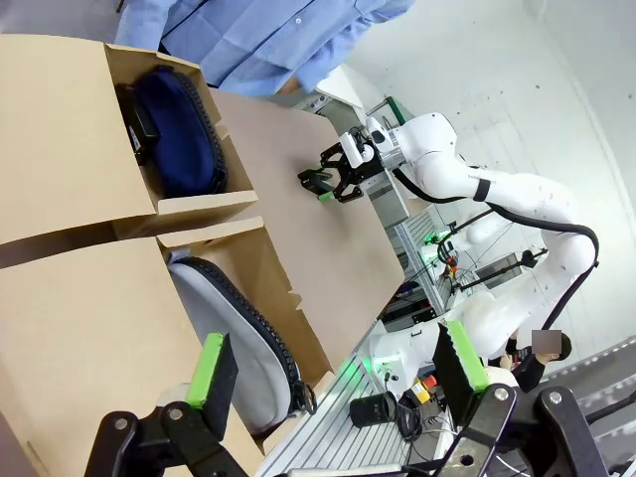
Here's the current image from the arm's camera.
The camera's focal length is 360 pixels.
Prompt: The spot at x=532, y=431 is how far from the spot at x=382, y=443 (inches)? Round it. Reply in plain English.
Response: The spot at x=532, y=431 lies at a distance from the spot at x=382, y=443 of about 38in.

Prompt: The spot at x=159, y=287 is how far from the spot at x=363, y=63 (inches)? Round it. Reply in plain English.
Response: The spot at x=159, y=287 lies at a distance from the spot at x=363, y=63 of about 135in.

Prompt: The spot at x=136, y=248 is how far from the spot at x=71, y=15 (inches)? Round it. Reply in plain English.
Response: The spot at x=136, y=248 lies at a distance from the spot at x=71, y=15 of about 71in.

Prompt: Depth estimate for the spot at x=363, y=63, please. (in inches) Round it. Reply in plain English.
Response: The photo places the spot at x=363, y=63 at a depth of 125in.

Prompt: Can you tell how far the spot at x=136, y=248 is from the camera (inches)? Round it. Reply in plain English.
Response: The spot at x=136, y=248 is at a depth of 12in.

Prompt: Which is more close to camera, the spot at x=532, y=431 or the spot at x=71, y=15? Reply in plain English.
Response: Out of the spot at x=532, y=431 and the spot at x=71, y=15, closest to the camera is the spot at x=532, y=431.

